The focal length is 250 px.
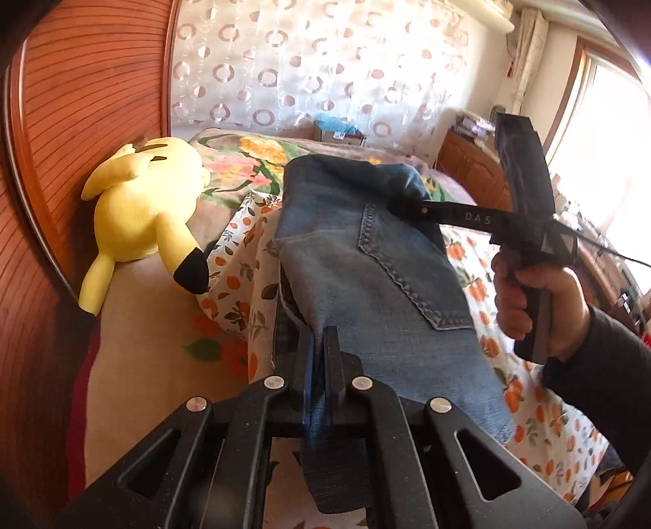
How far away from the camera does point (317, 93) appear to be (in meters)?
1.487

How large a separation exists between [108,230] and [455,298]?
502 mm

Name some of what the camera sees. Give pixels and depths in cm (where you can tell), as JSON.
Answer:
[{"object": "wooden cabinet", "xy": [467, 171], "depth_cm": 166.8}, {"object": "yellow plush toy", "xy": [143, 203], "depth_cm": 33.6}, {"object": "bright window", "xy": [610, 143]}, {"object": "patterned curtain", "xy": [305, 73], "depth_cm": 134.5}]

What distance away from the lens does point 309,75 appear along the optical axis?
1.367m

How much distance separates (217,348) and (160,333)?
0.103m

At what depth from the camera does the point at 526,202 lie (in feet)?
0.427

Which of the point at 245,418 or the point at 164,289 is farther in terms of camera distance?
the point at 164,289

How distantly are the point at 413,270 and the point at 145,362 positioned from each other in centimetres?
39.8

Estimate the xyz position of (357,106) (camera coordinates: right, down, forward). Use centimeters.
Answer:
(28.4, -129.0, 160.8)

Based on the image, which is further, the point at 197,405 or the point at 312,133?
the point at 312,133

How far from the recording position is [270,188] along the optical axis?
2.381ft

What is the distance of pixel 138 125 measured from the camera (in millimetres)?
501

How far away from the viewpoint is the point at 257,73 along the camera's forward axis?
1.275 meters

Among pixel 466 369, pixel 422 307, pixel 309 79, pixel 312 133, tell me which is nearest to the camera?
pixel 466 369

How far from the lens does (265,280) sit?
0.199 metres

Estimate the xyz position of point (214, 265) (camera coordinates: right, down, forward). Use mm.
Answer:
(-198, -15, 440)

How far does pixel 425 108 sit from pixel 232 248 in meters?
2.035

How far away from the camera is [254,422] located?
0.199 feet
